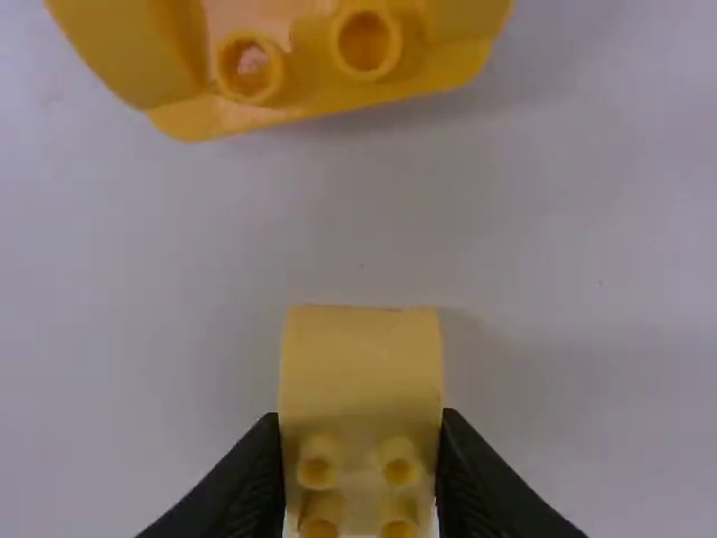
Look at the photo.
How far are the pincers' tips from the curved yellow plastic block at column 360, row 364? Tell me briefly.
Something like 2.1 centimetres.

